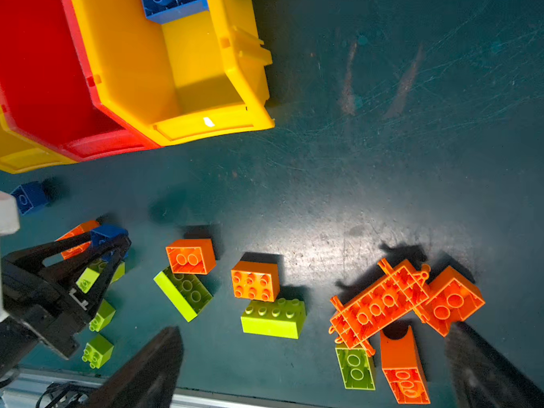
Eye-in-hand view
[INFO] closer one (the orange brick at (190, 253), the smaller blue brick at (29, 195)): The orange brick.
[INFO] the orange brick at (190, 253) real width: 1.5 inches.
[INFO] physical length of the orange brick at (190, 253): 2.2 inches.
